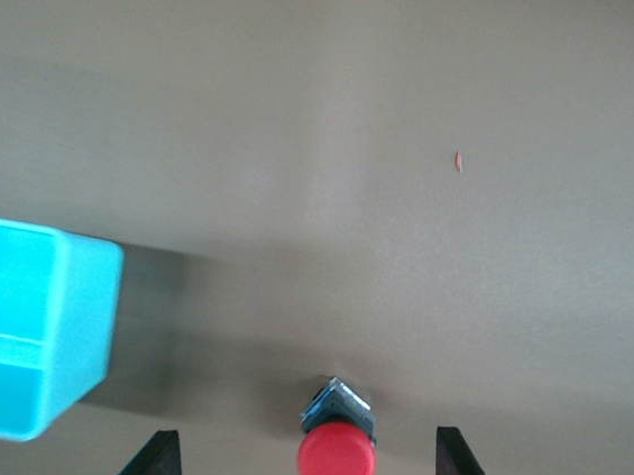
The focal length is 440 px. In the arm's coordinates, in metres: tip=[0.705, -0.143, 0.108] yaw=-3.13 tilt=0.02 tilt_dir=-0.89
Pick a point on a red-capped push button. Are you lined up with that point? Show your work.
Red-capped push button: at (336, 458)
Where the gripper would land: (325, 356)
Offset right in the image ≈ 0.009 m
Offset up in the image ≈ -0.029 m
Image right, in the arm's axes = (cos(yaw), sin(yaw)) = (cos(-3.13), sin(-3.13)) = (-1.000, -0.012)
Image up, in the arm's axes = (-sin(yaw), cos(yaw)) = (0.012, -1.000)
Move = offset right * image right + offset up * image up = 0.009 * (-1.000, -0.012) + (-0.029) * (0.012, -1.000) = (-0.009, 0.029) m
Target = tip + move = (0.705, -0.143) + (-0.009, 0.029) = (0.696, -0.114) m
Distance to move = sqrt((-0.009)^2 + 0.029^2) = 0.030 m
Lined up (within 0.02 m)? 0.030 >= 0.02, so no
